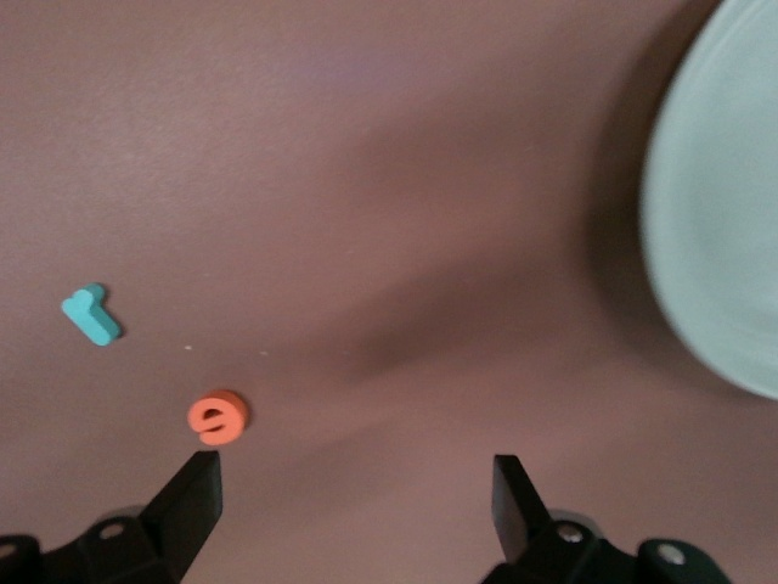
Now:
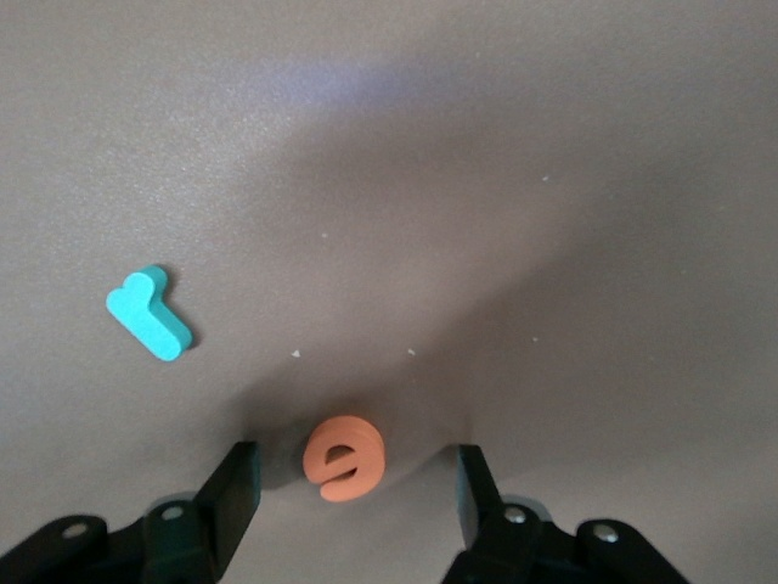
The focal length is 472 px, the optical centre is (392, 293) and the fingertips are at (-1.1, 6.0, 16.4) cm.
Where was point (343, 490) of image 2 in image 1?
[216, 438]
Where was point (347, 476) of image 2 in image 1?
[218, 429]
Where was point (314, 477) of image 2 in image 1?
[196, 427]
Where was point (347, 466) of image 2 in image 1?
[218, 423]
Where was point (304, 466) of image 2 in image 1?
[189, 420]
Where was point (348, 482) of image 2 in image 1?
[219, 433]
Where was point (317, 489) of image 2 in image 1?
[198, 435]
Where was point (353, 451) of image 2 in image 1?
[222, 414]
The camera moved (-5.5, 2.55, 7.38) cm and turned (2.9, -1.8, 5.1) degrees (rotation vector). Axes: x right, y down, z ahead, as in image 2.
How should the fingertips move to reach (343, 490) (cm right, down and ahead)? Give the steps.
In image 1: (216, 438)
Lens distortion: small
Without the rotation = (216, 438) rotated by (-2.9, 1.8, -5.1) degrees = (244, 477)
Parallax in x = 244 − 343 = -99 px
Pixels from centre = 244 − 392 = -148 px
Depth = (focal length × move right − pixels from centre × move ahead) / parallax = (472 × (-5.5) − (-148) × 7.38) / (-99) = (-2596 − (-1092.24)) / (-99) = -1503.76 / (-99) = 15.2 cm
Right of the camera = (x − centre x) × depth / focal length = (343 − 392) × 15.2 / 472 = -1.6 cm
Down from the camera = (y − centre y) × depth / focal length = (490 − 293) × 15.2 / 472 = 6.3 cm
From the fingertips = (right, down, depth) − fingertips = (-1.6, 6.3, 15.2) − (-1.1, 6.0, 16.4) = (-0.5, 0.3, -1.2) cm
Between the fingers? yes
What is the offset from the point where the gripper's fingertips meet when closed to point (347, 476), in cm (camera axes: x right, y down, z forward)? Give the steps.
In image 1: (218, 429)
Lens distortion: small
Without the rotation = (218, 429) rotated by (-2.9, 1.8, -5.1) degrees = (246, 468)
Parallax in x = 246 − 347 = -101 px
Pixels from centre = 246 − 392 = -146 px
Depth = (focal length × move right − pixels from centre × move ahead) / parallax = (472 × (-5.5) − (-146) × 7.38) / (-101) = (-2596 − (-1077.48)) / (-101) = -1518.52 / (-101) = 15.0 cm
Right of the camera = (x − centre x) × depth / focal length = (347 − 392) × 15.0 / 472 = -1.4 cm
Down from the camera = (y − centre y) × depth / focal length = (476 − 293) × 15.0 / 472 = 5.8 cm
From the fingertips = (right, down, depth) − fingertips = (-1.4, 5.8, 15.0) − (-1.1, 6.0, 16.4) = (-0.3, -0.2, -1.4) cm
Between the fingers? yes
